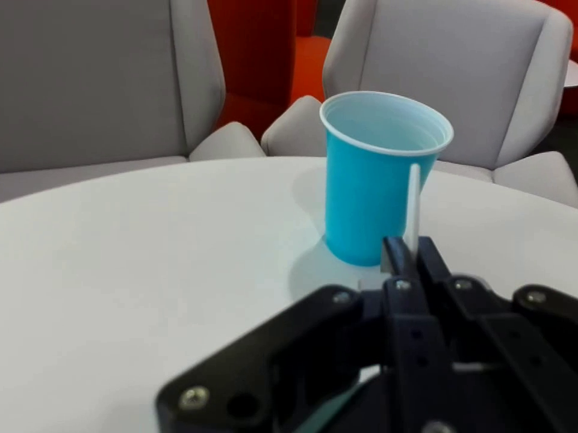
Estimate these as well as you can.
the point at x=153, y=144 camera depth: 97.5 centimeters
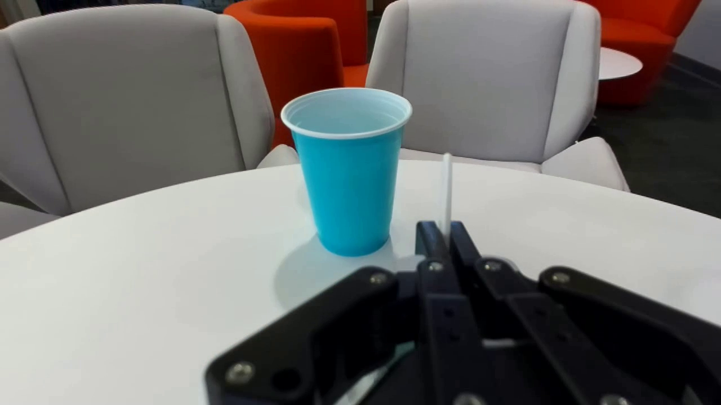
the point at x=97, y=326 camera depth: 28.8 centimeters
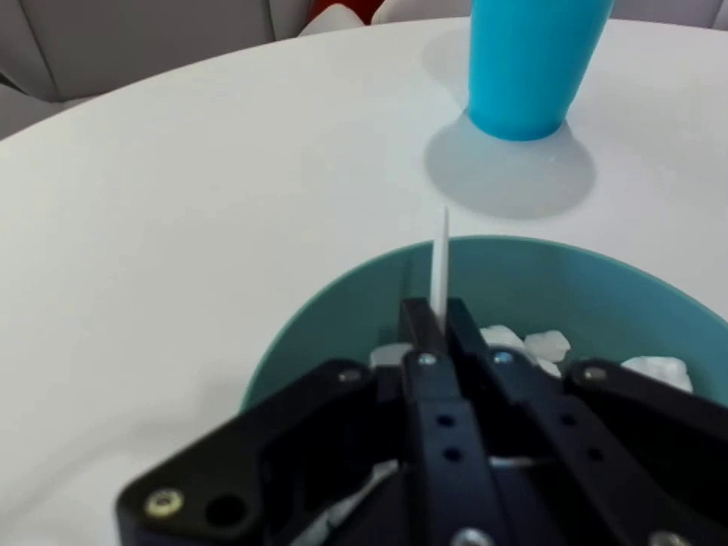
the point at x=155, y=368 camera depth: 25.5 centimeters
